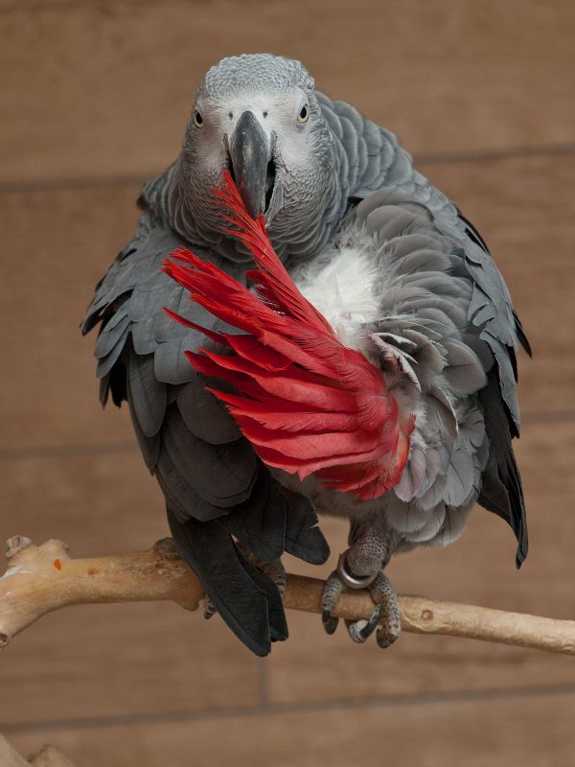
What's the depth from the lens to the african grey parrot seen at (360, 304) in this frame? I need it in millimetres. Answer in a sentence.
The african grey parrot seen at (360, 304) is at a depth of 598 mm.
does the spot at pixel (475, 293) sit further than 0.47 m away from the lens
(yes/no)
yes
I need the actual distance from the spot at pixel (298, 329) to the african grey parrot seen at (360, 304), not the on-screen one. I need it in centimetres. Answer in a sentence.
A straight line from the spot at pixel (298, 329) to the african grey parrot seen at (360, 304) would be 6.6 cm long.
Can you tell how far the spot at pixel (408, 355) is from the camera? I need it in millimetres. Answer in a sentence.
The estimated depth of the spot at pixel (408, 355) from the camera is 571 mm.
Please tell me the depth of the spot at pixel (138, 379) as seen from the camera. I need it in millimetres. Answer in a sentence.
Measured from the camera, the spot at pixel (138, 379) is 605 mm away.
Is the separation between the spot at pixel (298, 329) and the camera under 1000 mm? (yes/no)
yes
